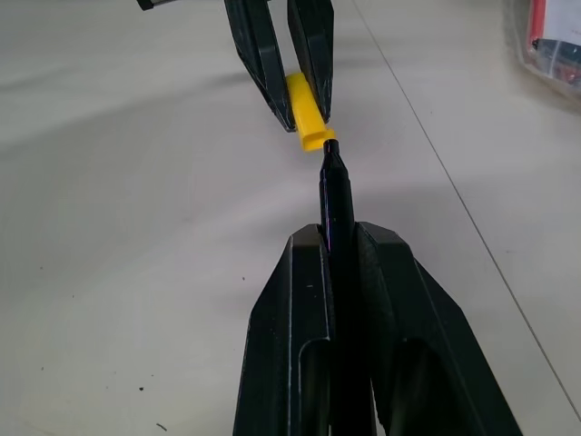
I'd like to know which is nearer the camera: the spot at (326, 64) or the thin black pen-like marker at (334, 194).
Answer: The thin black pen-like marker at (334, 194).
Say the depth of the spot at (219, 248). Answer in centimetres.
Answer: 22.3 cm.
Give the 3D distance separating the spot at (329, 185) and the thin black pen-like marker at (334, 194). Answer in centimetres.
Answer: 0.4 cm.
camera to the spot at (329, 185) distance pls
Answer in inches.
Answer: 3.9 in.
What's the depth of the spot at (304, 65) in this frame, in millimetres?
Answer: 142 mm.
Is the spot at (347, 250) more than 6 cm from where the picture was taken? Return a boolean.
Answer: True
